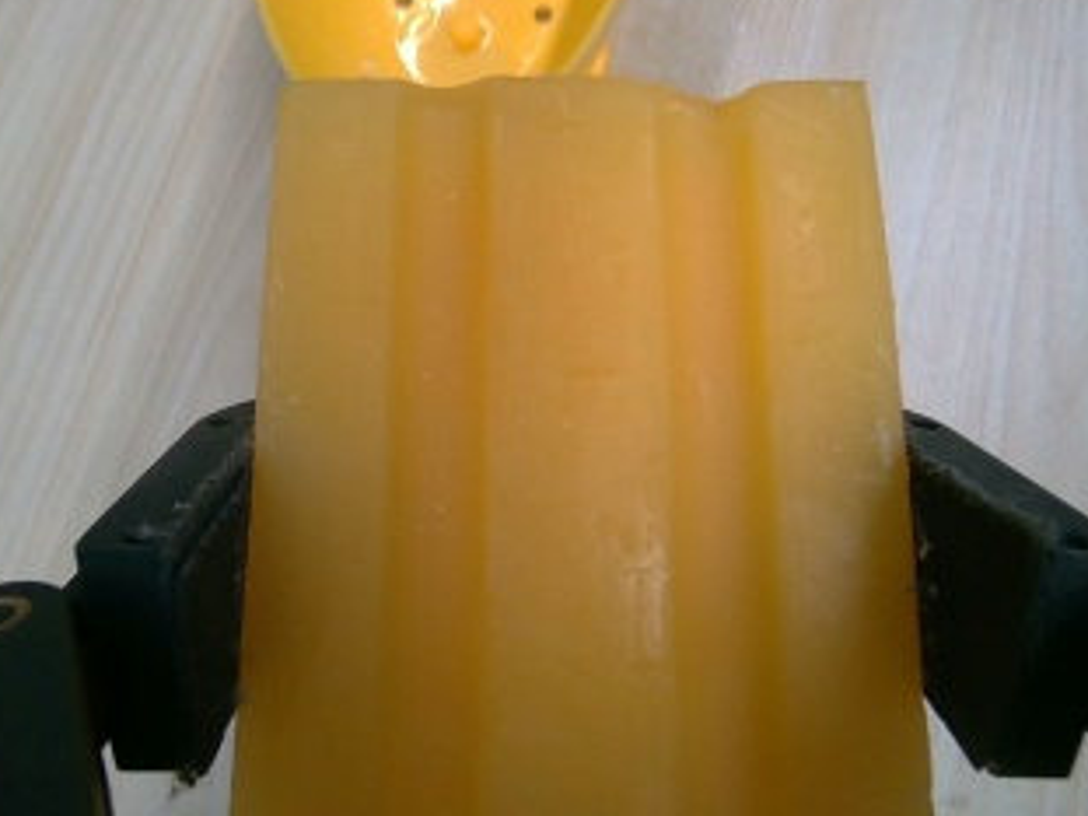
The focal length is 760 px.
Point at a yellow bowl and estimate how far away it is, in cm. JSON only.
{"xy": [442, 26], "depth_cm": 18.2}
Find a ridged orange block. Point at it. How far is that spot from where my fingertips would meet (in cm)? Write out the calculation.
Where the fingertips would meet: pixel (558, 446), depth ≈ 11.4 cm
Ridged orange block: pixel (575, 464), depth ≈ 7.6 cm
Forward = object depth - fingertip depth = 7.6 - 11.4 = -3.8 cm
Right of the fingertips ≈ -0.1 cm
Down from the fingertips ≈ -0.1 cm
Total distance = √(forward² + right² + down²) = √((-3.8)² + (-0.1)² + (-0.1)²) = 3.8 cm
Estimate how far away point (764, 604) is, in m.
0.075
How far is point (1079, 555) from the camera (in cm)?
6.3
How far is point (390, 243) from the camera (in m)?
0.082
